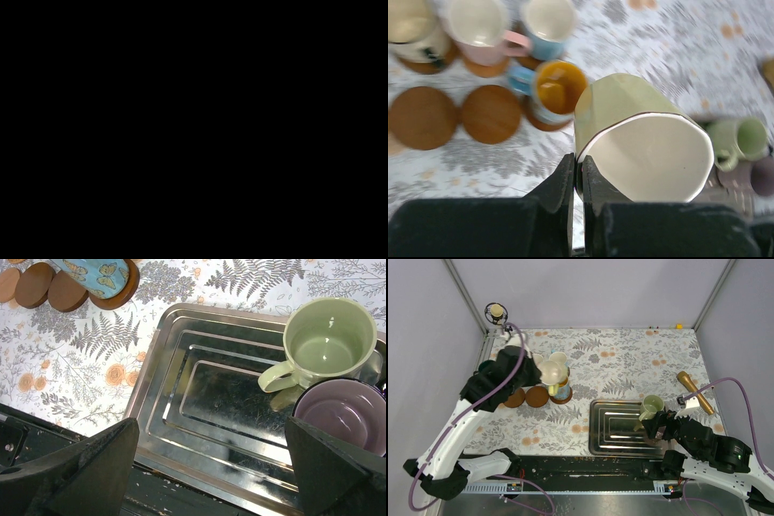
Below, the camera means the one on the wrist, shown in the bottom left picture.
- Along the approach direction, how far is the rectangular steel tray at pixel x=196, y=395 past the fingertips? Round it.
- I'd say 16 cm.
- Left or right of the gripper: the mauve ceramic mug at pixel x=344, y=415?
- I'd say right.
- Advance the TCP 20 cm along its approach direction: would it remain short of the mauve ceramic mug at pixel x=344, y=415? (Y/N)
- N
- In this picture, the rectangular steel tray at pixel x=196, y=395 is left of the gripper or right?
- Left for the rectangular steel tray at pixel x=196, y=395.
